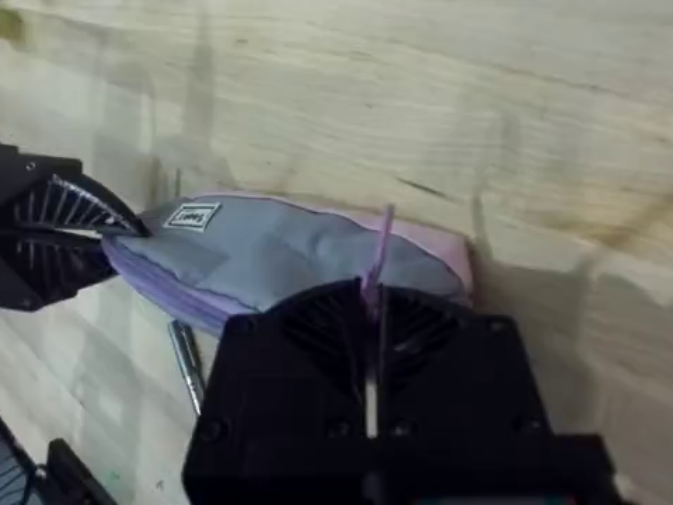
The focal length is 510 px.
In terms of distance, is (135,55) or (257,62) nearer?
(257,62)

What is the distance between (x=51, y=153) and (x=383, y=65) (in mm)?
423

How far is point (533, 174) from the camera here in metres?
0.234

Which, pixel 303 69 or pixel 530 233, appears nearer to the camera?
pixel 530 233

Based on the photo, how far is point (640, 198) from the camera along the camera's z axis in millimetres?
206

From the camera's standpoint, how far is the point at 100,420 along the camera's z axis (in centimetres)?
52.3

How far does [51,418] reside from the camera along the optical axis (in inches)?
23.50

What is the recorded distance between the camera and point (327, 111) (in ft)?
1.021

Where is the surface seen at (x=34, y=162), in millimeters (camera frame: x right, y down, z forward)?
(-166, -50, 292)

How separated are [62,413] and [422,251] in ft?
1.681

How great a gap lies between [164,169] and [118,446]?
0.274 meters

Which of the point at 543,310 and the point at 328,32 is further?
the point at 328,32

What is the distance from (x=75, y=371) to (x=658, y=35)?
57.3 cm

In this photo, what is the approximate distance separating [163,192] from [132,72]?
0.112m

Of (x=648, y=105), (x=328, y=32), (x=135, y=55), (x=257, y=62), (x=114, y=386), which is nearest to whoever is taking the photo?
(x=648, y=105)

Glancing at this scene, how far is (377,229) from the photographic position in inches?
10.66

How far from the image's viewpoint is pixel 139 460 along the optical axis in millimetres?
480

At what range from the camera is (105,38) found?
0.471 m

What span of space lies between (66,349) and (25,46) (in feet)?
1.099

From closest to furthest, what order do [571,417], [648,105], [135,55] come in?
[648,105]
[571,417]
[135,55]

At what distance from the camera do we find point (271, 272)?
0.232 m

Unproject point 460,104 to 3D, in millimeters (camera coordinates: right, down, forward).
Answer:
(63, -75, 255)

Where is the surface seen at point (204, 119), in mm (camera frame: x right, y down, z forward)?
(-99, -99, 388)
